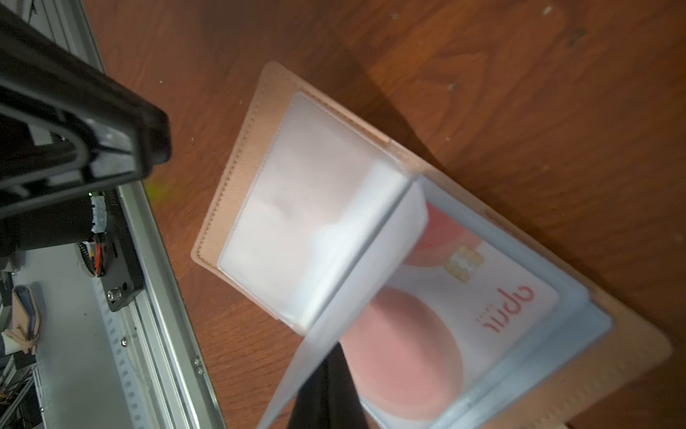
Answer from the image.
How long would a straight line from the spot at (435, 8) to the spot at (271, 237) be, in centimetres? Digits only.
11.3
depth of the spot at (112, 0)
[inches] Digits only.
9.0
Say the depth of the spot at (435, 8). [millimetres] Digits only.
104
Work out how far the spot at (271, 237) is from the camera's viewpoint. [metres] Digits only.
0.128
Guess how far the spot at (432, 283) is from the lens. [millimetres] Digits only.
107
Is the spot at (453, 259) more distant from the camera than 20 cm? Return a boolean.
False
